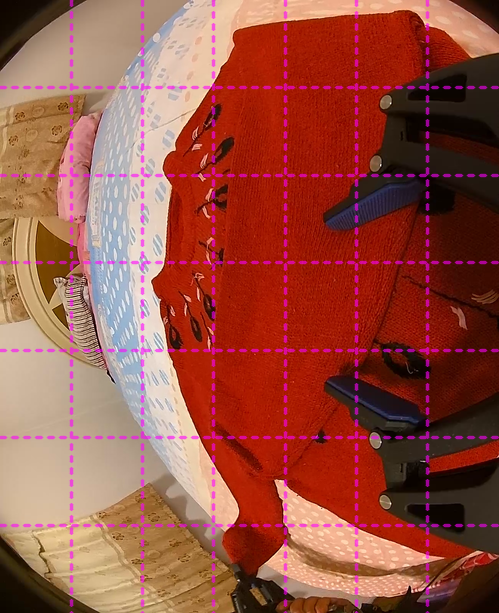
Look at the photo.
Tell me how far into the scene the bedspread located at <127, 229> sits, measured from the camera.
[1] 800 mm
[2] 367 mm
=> [2] 367 mm
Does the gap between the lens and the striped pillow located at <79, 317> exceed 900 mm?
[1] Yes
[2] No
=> [1] Yes
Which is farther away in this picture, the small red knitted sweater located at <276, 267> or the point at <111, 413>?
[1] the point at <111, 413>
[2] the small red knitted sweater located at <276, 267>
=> [1] the point at <111, 413>
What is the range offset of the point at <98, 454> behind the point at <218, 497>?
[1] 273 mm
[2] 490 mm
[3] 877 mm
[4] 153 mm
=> [3] 877 mm
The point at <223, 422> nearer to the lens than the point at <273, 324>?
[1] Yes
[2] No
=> [2] No
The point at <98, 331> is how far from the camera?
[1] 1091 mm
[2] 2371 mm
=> [1] 1091 mm
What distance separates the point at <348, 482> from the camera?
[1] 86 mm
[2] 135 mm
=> [2] 135 mm
